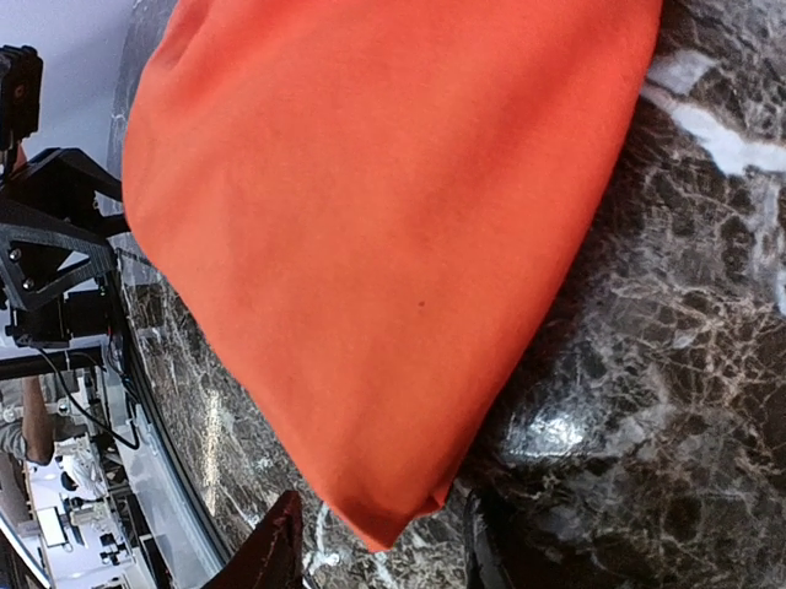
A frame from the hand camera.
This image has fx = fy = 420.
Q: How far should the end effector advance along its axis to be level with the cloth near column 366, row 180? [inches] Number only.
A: 1.2
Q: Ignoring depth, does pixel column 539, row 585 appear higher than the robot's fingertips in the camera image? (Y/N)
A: N
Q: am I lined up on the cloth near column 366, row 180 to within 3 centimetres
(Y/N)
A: N
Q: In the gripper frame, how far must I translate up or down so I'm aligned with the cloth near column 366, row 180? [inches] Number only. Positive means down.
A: -2.8
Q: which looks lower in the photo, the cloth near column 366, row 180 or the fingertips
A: the fingertips
